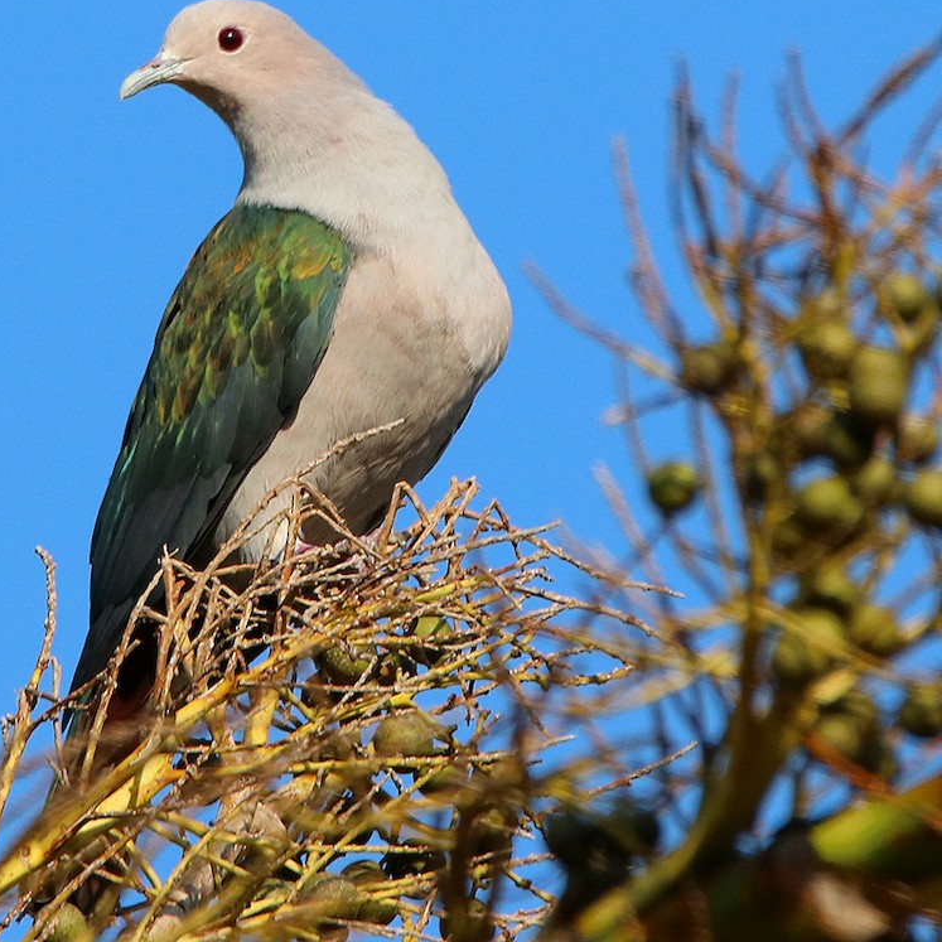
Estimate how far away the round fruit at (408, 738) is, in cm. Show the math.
Opposite edges: (373, 734), (437, 734)
Real size ≈ 2.4 cm
Apparent size = 437 − 373 = 64 px
Focal length ≈ 29550 px
Distance = focal length × real size ÷ apparent size = 29550 × 2.4 ÷ 64 = 1108.1 cm
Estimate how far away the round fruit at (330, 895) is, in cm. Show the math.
Opposite edges: (306, 883), (357, 909)
Real size ≈ 2.1 cm
Apparent size = √((357 − 306)² + (909 − 883)²) = 57 px
Distance = focal length × real size ÷ apparent size = 29550 × 2.1 ÷ 57 = 1088.7 cm
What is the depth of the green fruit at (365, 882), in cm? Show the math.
Opposite edges: (360, 860), (379, 924)
Real size ≈ 2.4 cm
Apparent size = √((379 − 360)² + (924 − 860)²) = 67 px
Distance = focal length × real size ÷ apparent size = 29550 × 2.4 ÷ 67 = 1058.5 cm
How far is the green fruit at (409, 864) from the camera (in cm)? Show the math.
Opposite edges: (382, 867), (445, 858)
Real size ≈ 2.3 cm
Apparent size = √((445 − 382)² + (867 − 858)²) = 64 px
Distance = focal length × real size ÷ apparent size = 29550 × 2.3 ÷ 64 = 1062.0 cm
